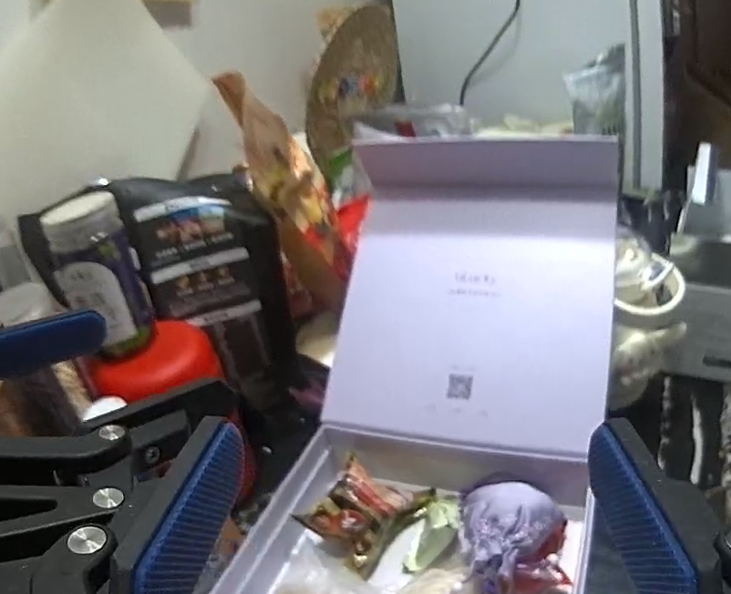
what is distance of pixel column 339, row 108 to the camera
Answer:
about 70.9 cm
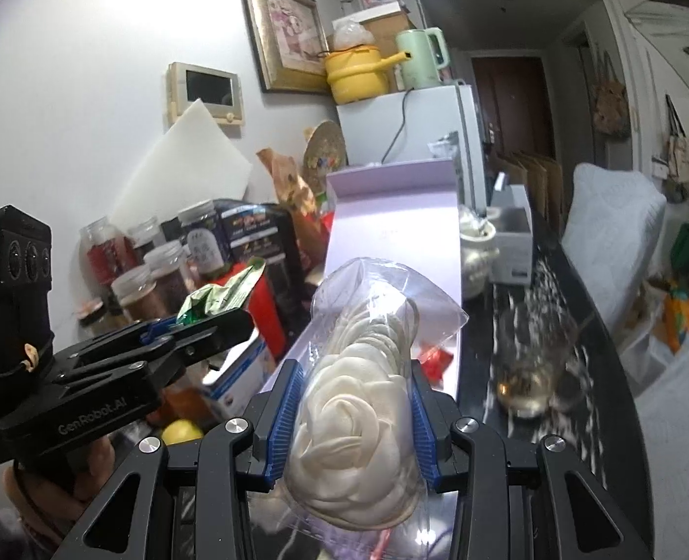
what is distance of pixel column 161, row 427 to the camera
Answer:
about 36.7 cm
